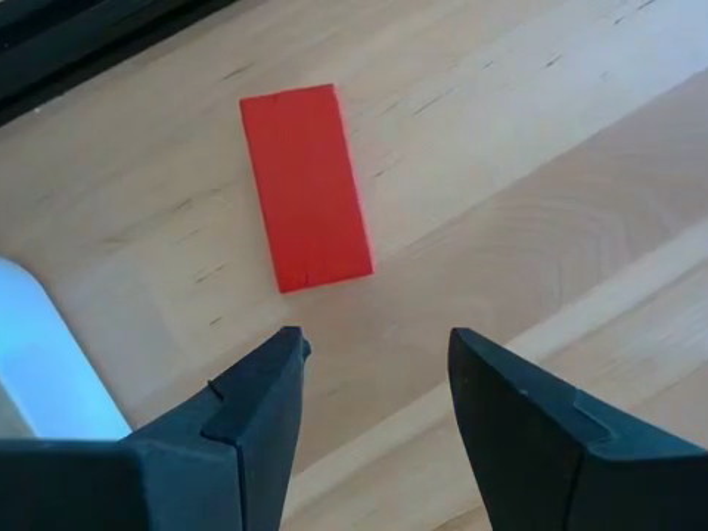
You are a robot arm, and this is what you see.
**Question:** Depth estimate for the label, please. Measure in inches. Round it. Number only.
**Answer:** Not in the image

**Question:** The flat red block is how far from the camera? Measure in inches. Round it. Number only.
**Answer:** 6

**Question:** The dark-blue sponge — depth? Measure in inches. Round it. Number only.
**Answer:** Not in frame

